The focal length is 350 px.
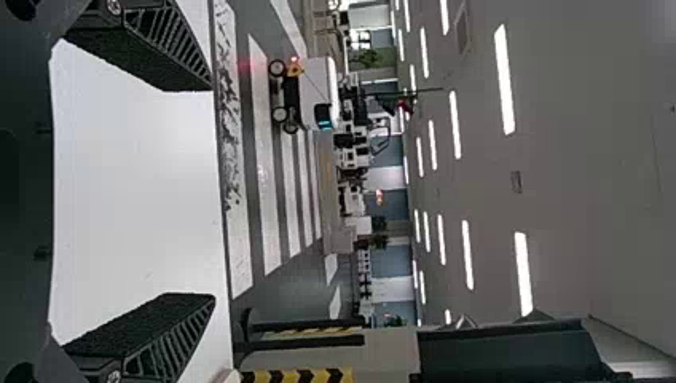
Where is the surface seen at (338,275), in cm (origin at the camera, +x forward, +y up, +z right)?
(864.8, -212.8, -11.5)

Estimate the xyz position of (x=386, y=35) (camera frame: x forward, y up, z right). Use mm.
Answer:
(11059, 4938, 1384)

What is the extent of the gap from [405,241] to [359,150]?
150.75 inches

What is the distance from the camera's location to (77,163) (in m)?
0.325

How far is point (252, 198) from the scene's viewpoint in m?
2.960

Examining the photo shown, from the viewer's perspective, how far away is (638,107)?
212.5cm

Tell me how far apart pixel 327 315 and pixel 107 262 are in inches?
257.21

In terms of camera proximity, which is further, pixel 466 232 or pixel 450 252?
pixel 450 252

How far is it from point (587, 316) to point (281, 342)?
2.452 meters

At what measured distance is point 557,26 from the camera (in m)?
2.933

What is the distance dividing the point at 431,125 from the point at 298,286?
565.0 centimetres

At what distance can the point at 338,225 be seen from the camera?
8.100m

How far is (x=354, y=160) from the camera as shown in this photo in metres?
9.503

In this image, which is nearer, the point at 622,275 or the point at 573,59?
the point at 622,275

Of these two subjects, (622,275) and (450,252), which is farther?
(450,252)

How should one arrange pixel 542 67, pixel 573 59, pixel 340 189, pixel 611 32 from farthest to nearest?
1. pixel 340 189
2. pixel 542 67
3. pixel 573 59
4. pixel 611 32

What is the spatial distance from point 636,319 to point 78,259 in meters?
3.035

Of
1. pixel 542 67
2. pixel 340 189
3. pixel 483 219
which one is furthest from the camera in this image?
pixel 340 189

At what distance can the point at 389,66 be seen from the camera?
35.710 ft

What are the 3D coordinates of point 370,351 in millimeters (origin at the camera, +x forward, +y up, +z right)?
(2430, -1140, 192)

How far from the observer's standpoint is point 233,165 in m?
2.597

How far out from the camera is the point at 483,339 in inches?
58.34

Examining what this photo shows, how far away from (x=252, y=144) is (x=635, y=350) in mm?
3114
